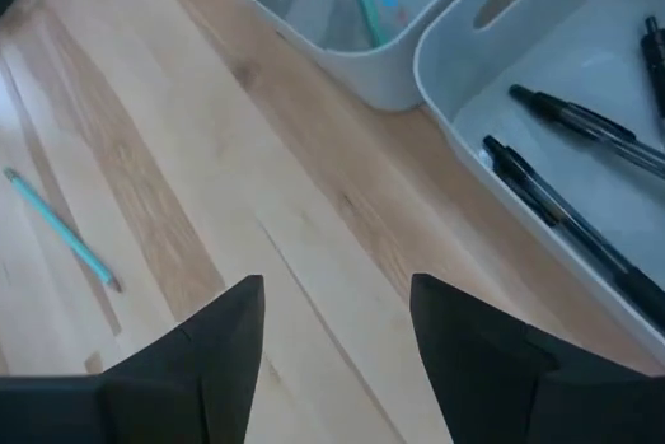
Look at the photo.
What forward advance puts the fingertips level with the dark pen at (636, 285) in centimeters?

approximately 6.2 cm

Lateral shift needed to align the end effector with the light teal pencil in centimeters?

left: 19.4 cm

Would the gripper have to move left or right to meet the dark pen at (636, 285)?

right

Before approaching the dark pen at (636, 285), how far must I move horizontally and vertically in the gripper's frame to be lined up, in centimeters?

right: 13.8 cm and down: 3.5 cm

